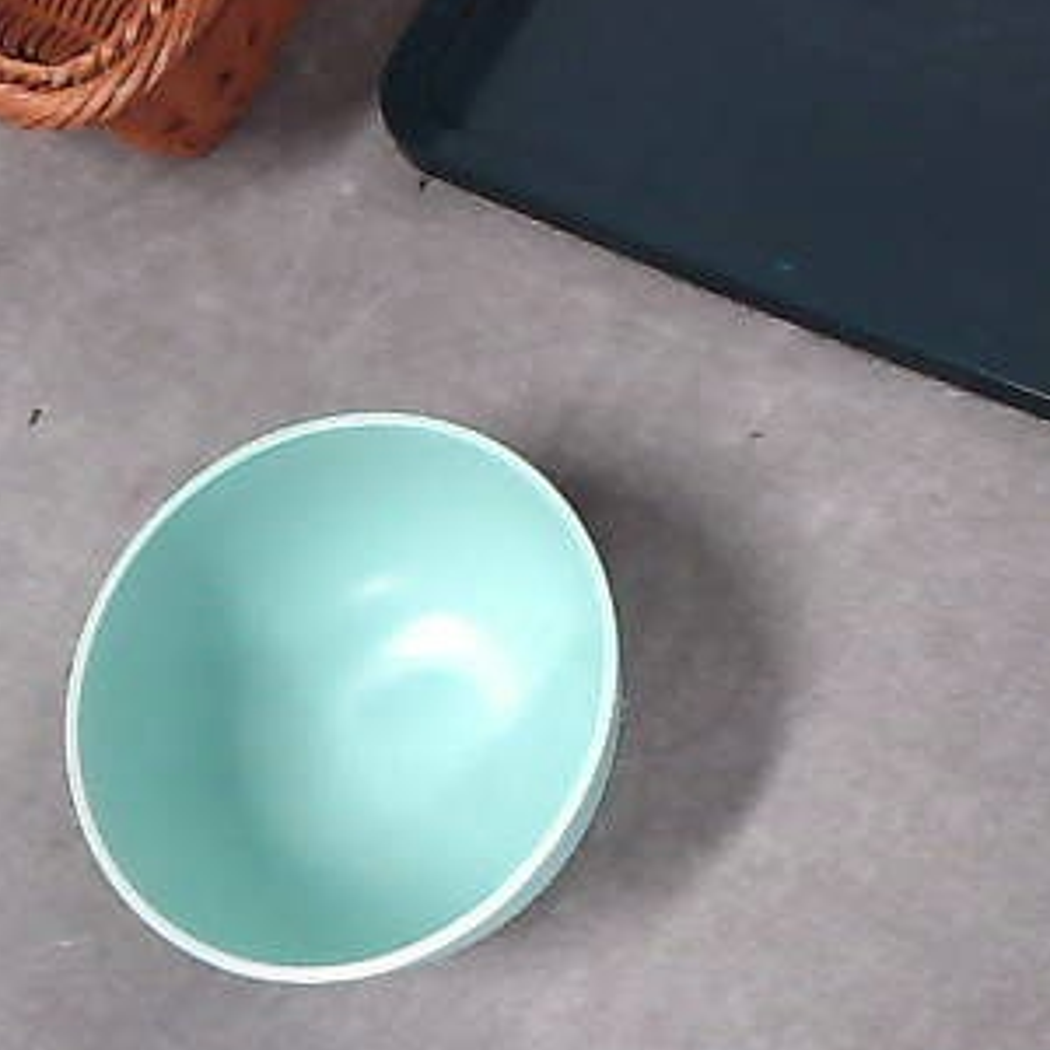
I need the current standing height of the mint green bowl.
I'd say 0.050m.
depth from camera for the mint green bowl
Close to 0.373m.
